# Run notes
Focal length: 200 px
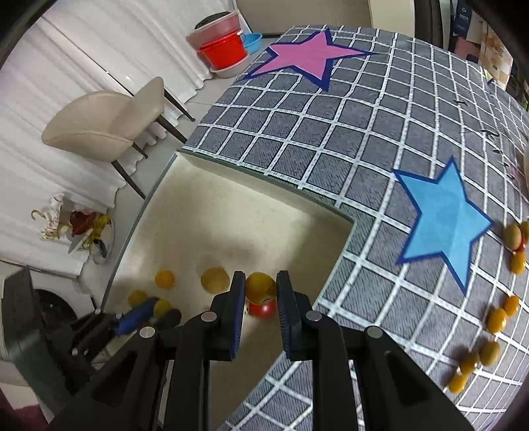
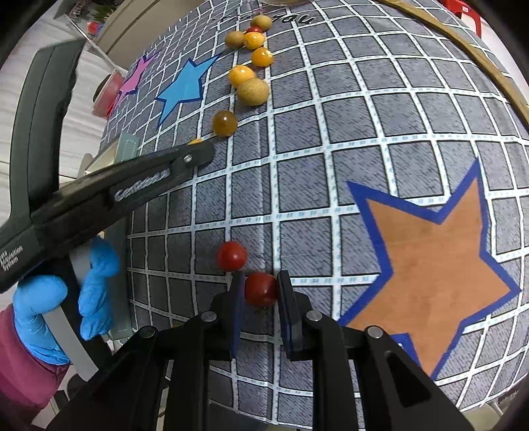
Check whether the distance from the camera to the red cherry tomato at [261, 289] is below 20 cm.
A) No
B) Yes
B)

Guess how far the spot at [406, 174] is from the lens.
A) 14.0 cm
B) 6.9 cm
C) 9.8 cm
C)

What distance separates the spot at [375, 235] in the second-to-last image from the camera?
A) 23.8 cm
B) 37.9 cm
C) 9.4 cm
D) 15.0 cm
D)

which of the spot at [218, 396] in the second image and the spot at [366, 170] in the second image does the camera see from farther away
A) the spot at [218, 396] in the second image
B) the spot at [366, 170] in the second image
A)

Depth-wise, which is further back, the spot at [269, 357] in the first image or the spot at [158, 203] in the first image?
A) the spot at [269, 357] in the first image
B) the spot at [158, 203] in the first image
B)

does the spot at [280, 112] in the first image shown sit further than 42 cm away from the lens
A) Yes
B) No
B)

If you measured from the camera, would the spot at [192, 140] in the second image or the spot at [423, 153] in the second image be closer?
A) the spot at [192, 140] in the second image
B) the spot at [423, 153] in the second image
B)

